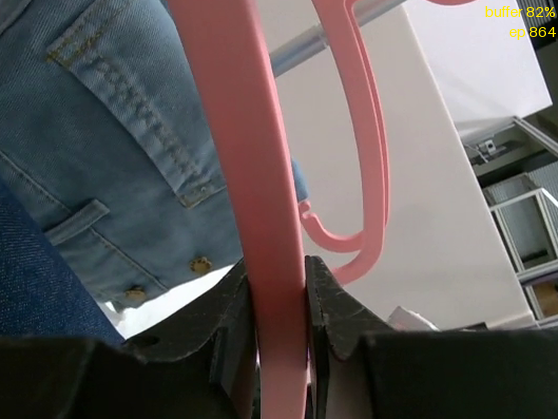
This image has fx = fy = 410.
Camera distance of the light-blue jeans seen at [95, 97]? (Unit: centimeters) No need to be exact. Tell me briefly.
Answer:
Estimated at 24 centimetres.
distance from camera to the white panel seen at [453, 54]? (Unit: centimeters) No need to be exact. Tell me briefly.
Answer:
199 centimetres from the camera.
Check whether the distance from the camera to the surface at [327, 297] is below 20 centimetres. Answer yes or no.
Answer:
yes
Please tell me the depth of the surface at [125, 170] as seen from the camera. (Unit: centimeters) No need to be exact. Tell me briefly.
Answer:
25 centimetres from the camera.
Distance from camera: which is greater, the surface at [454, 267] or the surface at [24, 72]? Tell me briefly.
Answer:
The more distant is the surface at [454, 267].
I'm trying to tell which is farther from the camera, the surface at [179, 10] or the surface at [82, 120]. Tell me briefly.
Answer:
The surface at [82, 120] is the more distant one.
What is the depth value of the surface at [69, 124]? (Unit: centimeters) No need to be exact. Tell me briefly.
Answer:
24 centimetres from the camera.
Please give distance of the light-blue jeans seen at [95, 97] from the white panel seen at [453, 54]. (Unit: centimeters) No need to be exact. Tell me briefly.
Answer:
My estimate is 211 centimetres.
